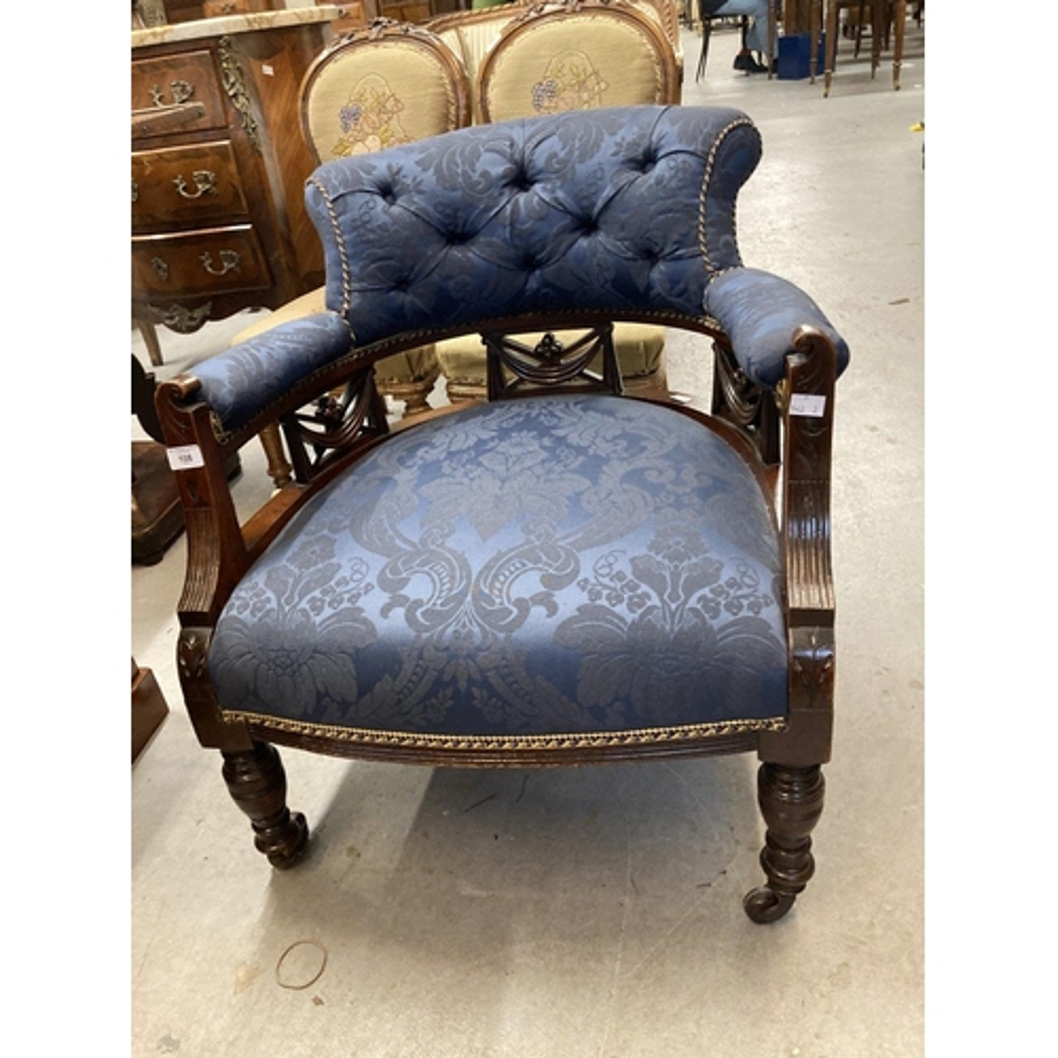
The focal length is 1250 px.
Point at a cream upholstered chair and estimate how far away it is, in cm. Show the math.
Pixel: (365, 121)
Edges: (284, 481), (390, 24)
Size in pixels = √((390 - 284)² + (481 - 24)²) = 469 px
Real size ≈ 73.5 cm
Depth = focal length × real size / size in pixels = 1250 × 73.5 / 469 = 195.9 cm
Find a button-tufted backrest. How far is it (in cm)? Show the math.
Pixel: (536, 221)
Edges: (324, 250), (743, 183)
Size in pixels = √((743 - 324)² + (250 - 183)²) = 424 px
Real size ≈ 48.3 cm
Depth = focal length × real size / size in pixels = 1250 × 48.3 / 424 = 142.4 cm
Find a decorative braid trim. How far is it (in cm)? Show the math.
Pixel: (508, 739)
Edges: (225, 714), (783, 726)
Size in pixels = √((783 - 225)² + (726 - 714)²) = 558 px
Real size ≈ 52.3 cm
Depth = focal length × real size / size in pixels = 1250 × 52.3 / 558 = 117.2 cm
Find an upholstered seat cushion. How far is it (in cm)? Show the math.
Pixel: (519, 582)
Edges: (219, 621), (777, 553)
Size in pixels = √((777 - 219)² + (621 - 553)²) = 562 px
Real size ≈ 52.8 cm
Depth = focal length × real size / size in pixels = 1250 × 52.8 / 562 = 117.4 cm
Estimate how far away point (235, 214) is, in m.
2.18
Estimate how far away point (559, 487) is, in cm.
125.7
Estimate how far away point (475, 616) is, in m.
1.14
